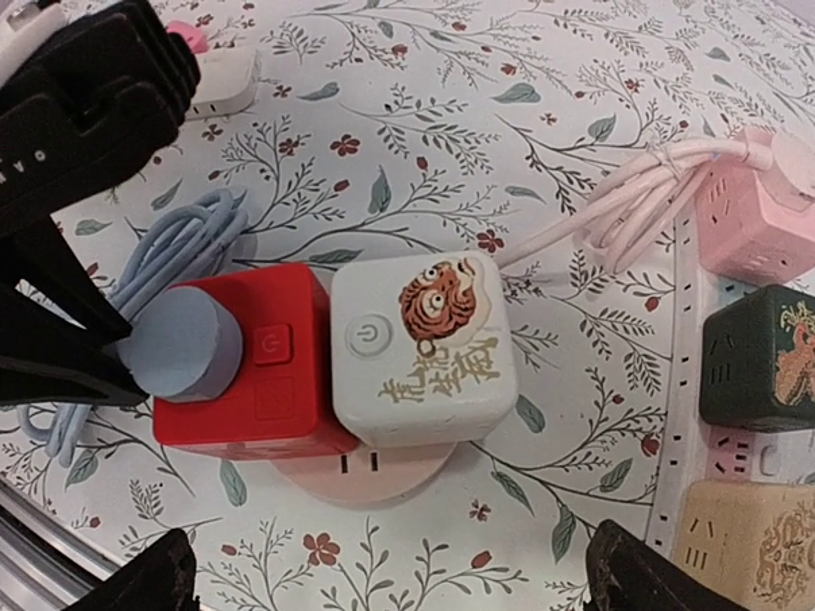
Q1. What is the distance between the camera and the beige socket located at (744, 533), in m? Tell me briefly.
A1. It's roughly 0.127 m from the lens.

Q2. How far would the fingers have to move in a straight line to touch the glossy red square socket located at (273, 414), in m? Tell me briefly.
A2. 0.060 m, roughly.

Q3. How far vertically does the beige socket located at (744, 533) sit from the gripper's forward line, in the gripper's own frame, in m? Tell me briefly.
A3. The beige socket located at (744, 533) is 0.041 m down.

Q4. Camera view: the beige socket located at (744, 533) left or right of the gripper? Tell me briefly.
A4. The answer is right.

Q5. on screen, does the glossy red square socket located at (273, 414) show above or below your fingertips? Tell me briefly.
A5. The glossy red square socket located at (273, 414) appears above the fingertips in the picture.

